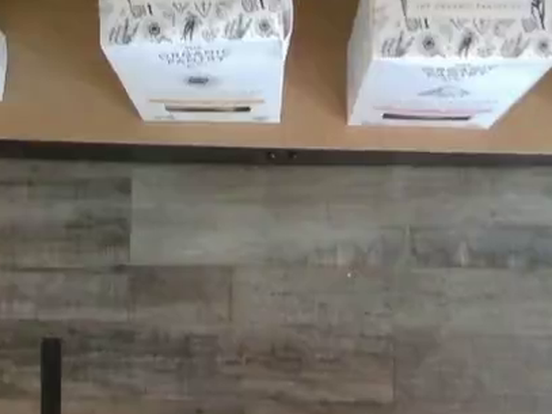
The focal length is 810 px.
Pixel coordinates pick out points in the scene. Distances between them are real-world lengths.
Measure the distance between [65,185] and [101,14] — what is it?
27.7 centimetres

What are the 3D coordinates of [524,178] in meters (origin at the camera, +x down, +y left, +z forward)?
(-0.026, -0.232, 0.782)

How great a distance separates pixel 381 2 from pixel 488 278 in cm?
32.5

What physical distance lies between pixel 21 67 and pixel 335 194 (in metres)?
0.306

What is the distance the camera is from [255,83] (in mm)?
612

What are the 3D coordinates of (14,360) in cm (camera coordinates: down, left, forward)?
(14.2, 24.4, 74.8)

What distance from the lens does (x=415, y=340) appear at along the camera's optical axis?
2.467 ft

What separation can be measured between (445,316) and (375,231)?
102 millimetres

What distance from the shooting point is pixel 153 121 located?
0.714 meters

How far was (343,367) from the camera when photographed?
0.747 metres

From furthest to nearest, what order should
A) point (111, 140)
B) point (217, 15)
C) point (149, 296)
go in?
point (149, 296) → point (111, 140) → point (217, 15)

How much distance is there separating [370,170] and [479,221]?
0.366ft

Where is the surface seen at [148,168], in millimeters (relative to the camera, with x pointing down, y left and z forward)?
(-36, 122, 782)

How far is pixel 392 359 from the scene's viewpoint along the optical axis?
2.456 ft

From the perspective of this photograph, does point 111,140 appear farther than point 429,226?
No

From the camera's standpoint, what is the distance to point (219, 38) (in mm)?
535

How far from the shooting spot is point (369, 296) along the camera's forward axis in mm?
760

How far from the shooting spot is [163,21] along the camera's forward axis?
535 millimetres

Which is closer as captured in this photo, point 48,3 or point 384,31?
point 384,31

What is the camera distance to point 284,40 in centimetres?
54.0

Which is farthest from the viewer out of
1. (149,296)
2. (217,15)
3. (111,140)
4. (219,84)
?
(149,296)

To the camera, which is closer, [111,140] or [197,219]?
[111,140]

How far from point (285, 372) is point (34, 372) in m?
0.233
